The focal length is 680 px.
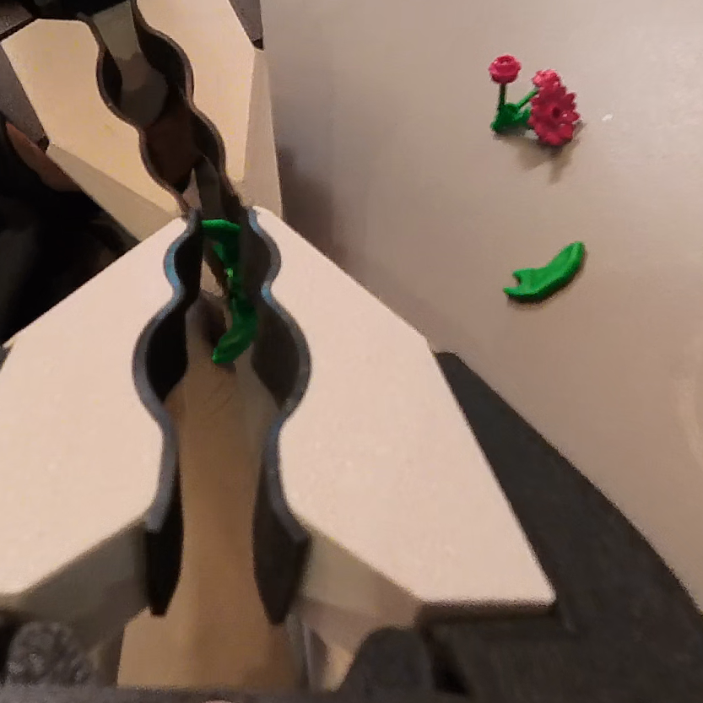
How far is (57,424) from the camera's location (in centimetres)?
7.8

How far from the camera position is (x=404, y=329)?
0.334 feet

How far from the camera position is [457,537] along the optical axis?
0.247 ft

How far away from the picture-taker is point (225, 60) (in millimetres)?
170
